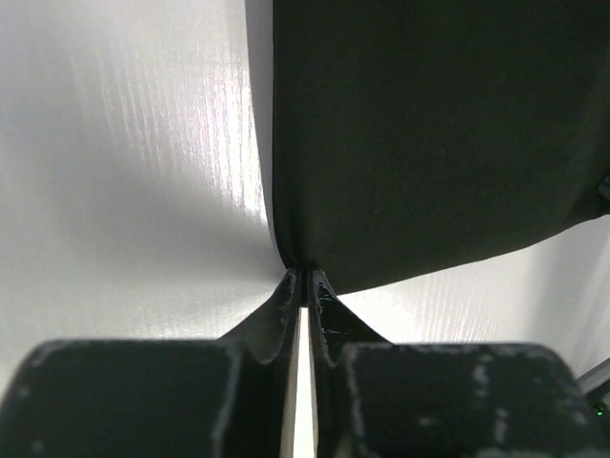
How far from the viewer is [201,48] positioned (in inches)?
3.97

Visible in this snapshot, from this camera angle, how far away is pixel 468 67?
0.144 m

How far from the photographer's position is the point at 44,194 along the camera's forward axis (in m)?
0.095

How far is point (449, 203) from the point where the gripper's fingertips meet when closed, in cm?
7.7

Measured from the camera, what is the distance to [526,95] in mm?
165

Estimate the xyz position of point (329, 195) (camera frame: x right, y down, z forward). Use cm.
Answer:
(0.8, -1.3, 13.8)

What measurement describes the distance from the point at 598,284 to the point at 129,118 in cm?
38.3

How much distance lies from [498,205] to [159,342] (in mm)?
192

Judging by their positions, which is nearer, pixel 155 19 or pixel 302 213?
pixel 155 19

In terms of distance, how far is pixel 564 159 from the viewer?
0.197 m

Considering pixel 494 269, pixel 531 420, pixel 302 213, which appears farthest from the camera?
pixel 494 269

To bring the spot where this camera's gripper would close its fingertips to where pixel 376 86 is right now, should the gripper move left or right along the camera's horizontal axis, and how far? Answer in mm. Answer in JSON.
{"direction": "right", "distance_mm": 26}

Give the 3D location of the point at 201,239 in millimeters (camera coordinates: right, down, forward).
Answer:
(-35, 3, 122)

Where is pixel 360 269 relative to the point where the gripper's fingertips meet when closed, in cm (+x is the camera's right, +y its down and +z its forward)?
(2.5, 0.0, 1.1)

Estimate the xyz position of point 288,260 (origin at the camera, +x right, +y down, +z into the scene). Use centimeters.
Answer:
(-0.7, 1.1, 14.0)

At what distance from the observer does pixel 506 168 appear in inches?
7.02

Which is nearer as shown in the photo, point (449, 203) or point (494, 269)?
point (449, 203)

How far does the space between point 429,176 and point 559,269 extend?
17.9 centimetres

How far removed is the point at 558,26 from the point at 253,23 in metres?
0.136

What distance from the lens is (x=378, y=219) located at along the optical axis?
15.4 cm

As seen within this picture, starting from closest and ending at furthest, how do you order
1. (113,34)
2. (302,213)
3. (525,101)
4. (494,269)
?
(113,34) < (302,213) < (525,101) < (494,269)

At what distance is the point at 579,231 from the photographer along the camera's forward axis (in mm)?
258

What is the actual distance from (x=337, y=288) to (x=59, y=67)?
0.388 ft

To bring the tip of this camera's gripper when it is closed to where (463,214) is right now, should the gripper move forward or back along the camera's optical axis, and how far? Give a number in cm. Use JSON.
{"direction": "forward", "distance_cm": 2.9}

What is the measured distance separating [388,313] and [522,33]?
136 millimetres

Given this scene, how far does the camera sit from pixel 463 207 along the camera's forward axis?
0.177 m

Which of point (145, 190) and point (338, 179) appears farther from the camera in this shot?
point (338, 179)
